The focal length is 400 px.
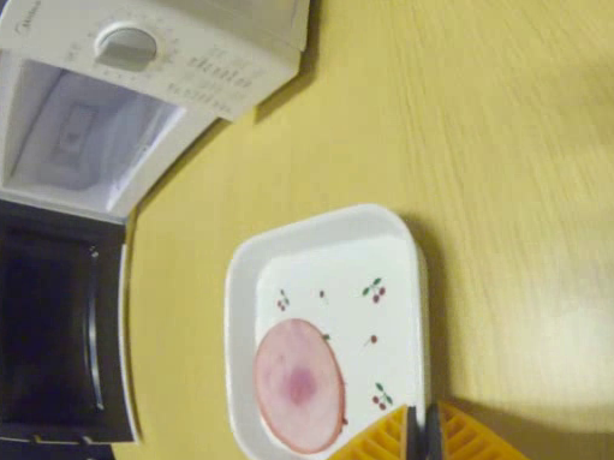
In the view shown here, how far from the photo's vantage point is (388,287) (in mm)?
174

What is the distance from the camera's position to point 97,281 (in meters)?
0.483

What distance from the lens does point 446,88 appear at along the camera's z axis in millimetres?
190

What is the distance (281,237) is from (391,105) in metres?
0.109

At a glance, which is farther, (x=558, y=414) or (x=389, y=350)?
(x=389, y=350)

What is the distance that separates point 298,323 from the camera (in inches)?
8.25

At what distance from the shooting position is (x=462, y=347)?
0.479ft

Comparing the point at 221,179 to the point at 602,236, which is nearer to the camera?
the point at 602,236

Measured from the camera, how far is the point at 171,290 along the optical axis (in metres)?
0.385

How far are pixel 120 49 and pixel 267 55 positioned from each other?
108mm

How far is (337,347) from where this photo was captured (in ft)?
0.613

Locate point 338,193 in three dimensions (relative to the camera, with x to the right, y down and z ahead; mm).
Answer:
(18, -24, 230)

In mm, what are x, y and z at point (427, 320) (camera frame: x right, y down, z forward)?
(48, 42, 147)

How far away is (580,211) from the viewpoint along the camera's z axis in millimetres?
123

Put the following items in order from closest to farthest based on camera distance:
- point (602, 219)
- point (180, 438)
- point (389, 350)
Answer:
point (602, 219) < point (389, 350) < point (180, 438)

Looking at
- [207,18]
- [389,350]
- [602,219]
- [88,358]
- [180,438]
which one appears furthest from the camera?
[88,358]

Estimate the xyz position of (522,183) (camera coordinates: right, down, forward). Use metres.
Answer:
(0.090, -0.025, 0.145)

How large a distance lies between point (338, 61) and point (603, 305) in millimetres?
258

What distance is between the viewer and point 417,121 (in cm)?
19.8

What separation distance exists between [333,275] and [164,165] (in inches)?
12.35

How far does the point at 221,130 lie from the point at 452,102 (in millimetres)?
264

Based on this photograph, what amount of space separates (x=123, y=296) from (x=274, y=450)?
39.1 cm

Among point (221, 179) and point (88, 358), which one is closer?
point (221, 179)
